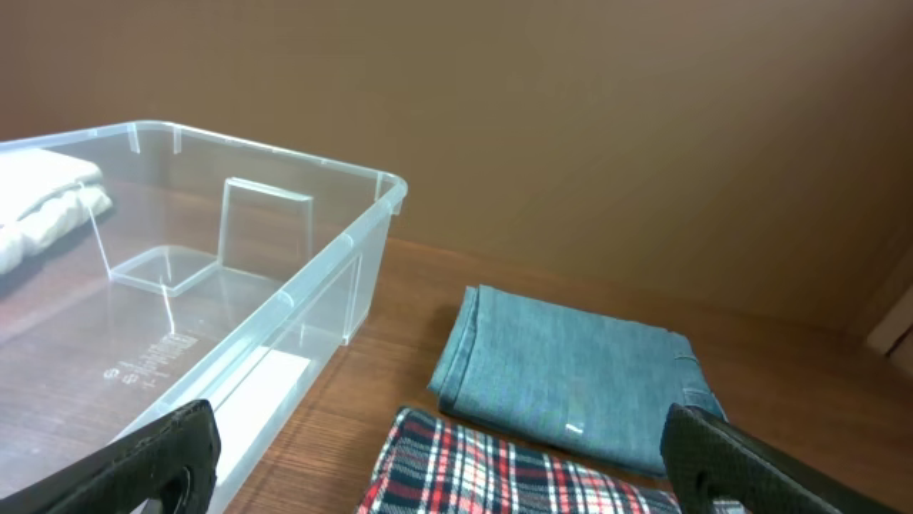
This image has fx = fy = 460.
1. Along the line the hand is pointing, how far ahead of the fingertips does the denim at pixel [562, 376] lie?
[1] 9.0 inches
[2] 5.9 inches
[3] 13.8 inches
1
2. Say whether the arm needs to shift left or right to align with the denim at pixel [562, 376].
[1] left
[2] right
2
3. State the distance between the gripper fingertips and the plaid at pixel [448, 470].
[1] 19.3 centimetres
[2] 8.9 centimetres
1
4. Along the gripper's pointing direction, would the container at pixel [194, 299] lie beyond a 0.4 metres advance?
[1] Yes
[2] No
2
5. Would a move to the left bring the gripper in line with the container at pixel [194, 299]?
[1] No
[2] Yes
2
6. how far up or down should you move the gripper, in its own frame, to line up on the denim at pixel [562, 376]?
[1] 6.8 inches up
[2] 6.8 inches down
2
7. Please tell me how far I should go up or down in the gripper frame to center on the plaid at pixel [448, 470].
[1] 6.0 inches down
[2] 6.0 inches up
1
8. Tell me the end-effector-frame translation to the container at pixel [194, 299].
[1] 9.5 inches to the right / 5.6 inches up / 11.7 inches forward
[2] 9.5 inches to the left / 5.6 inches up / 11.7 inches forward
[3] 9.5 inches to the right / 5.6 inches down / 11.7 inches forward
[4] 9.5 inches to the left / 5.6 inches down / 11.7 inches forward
4
